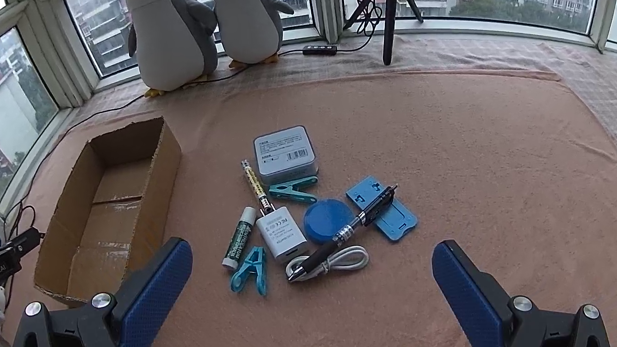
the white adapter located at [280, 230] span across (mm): 34
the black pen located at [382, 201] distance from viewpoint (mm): 278
